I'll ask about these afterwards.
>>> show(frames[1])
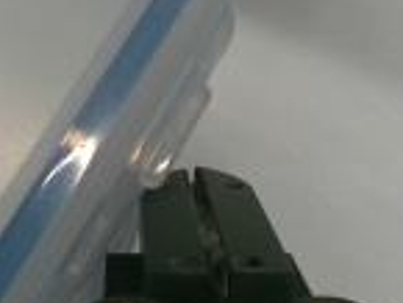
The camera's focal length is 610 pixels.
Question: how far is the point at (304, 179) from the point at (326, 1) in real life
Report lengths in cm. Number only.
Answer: 5.3

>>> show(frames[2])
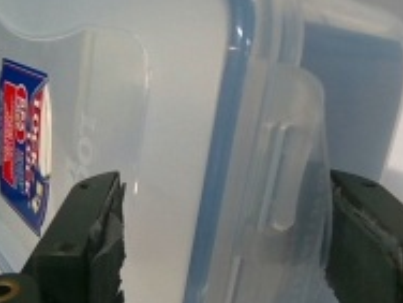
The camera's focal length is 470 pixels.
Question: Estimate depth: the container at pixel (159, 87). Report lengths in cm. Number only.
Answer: 9.9

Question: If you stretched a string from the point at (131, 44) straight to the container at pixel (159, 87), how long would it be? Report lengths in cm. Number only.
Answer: 1.7

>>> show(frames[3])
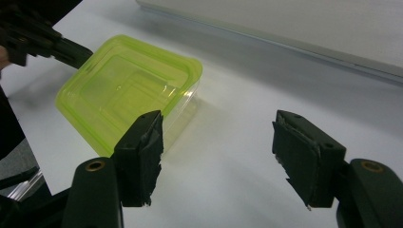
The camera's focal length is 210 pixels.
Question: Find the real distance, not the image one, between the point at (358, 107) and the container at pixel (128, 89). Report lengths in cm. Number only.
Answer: 22.6

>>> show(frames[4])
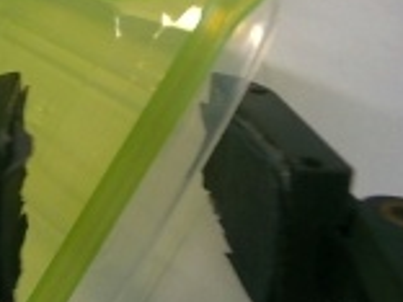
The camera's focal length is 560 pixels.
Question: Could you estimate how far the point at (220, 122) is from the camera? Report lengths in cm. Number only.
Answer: 9.5

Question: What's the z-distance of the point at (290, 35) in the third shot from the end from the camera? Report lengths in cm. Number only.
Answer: 8.0

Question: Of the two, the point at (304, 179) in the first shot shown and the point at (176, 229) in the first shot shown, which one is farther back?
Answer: point at (304, 179) in the first shot shown

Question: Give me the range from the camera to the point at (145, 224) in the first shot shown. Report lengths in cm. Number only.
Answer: 9.2

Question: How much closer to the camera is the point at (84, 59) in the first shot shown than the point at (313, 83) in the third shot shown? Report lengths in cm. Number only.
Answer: 3.0

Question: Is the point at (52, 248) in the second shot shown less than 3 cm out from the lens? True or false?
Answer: false

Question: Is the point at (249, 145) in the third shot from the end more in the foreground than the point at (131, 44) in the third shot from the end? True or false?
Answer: true

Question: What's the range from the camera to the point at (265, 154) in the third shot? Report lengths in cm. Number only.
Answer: 17.4

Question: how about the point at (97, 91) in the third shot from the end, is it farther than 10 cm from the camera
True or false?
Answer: true

